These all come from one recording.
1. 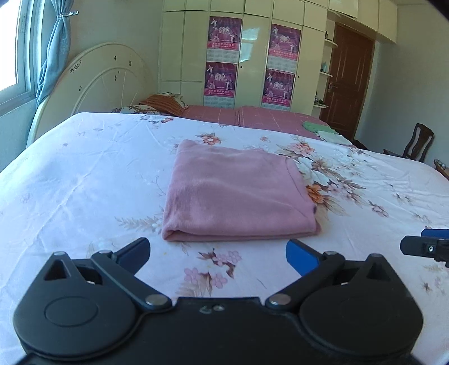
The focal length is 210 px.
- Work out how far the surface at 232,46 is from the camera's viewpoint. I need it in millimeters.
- Somewhere near 2050 mm.
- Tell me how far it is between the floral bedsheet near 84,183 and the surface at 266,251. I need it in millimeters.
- 358 mm or so.
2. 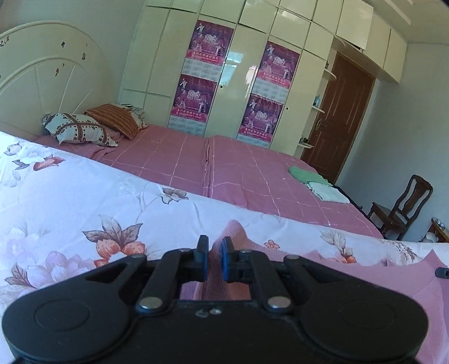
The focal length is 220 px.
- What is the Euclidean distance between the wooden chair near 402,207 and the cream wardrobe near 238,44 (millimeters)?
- It comes to 2539 mm.
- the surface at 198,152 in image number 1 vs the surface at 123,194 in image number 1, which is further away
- Looks like the surface at 198,152 in image number 1.
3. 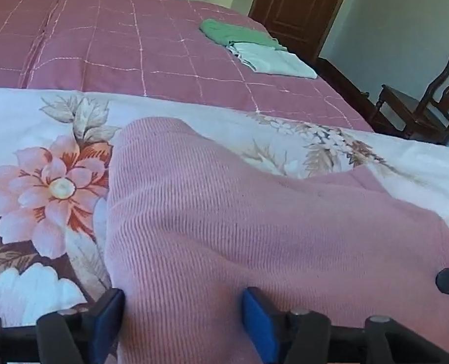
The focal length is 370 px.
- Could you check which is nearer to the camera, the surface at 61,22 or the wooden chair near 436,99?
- Pretty sure it's the surface at 61,22.
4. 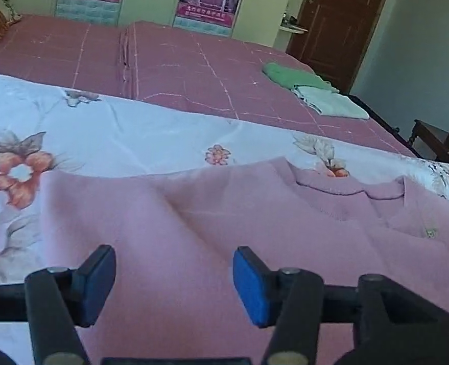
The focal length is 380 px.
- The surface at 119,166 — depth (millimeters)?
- Looks like 280 mm.
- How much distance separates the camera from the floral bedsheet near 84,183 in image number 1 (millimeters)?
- Estimated at 356 mm.
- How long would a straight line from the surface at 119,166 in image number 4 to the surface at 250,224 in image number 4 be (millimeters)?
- The distance is about 106 mm.
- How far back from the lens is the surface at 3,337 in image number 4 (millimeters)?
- 142 mm or so.
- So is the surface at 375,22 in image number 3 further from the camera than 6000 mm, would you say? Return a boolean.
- False
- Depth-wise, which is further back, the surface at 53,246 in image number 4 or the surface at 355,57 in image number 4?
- I'd go with the surface at 355,57 in image number 4.
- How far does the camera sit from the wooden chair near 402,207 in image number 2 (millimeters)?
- 1920 mm or so.
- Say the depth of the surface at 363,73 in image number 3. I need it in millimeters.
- It's about 2850 mm away.
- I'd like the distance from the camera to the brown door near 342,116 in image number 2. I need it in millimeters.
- About 2716 mm.
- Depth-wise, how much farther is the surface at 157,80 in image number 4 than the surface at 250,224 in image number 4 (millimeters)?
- That's about 853 mm.
